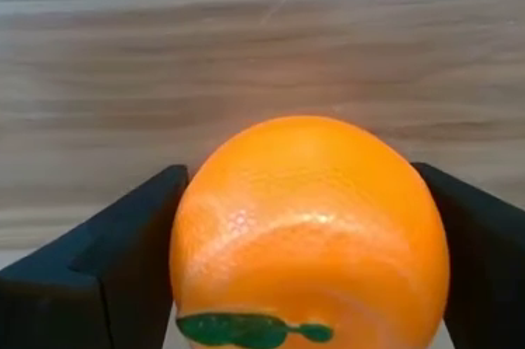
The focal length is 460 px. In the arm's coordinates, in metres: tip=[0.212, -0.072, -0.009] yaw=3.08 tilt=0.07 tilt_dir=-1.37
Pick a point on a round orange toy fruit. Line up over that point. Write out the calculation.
Round orange toy fruit: pixel (309, 234)
Where the gripper would land: (303, 185)
Offset right in the picture ≈ -0.002 m
Offset up in the picture ≈ 0.010 m (measured parallel to the ground, though from here the point appears below the landing spot)
Picture right, in the arm's axes = (cos(yaw), sin(yaw)) = (cos(3.08), sin(3.08)) = (-0.998, 0.062)
Picture up, in the arm's axes = (-sin(yaw), cos(yaw)) = (-0.062, -0.998)
Move = offset right × picture right + offset up × picture up = -0.002 × (-0.998, 0.062) + 0.010 × (-0.062, -0.998) = (0.001, -0.010) m
Goal = tip + move = (0.212, -0.072) + (0.001, -0.010) = (0.213, -0.082) m
Length of the move = √(0.001² + (-0.010)²) = 0.010 m
Lined up to begin with (within 0.02 m)? 0.010 < 0.02, so yes
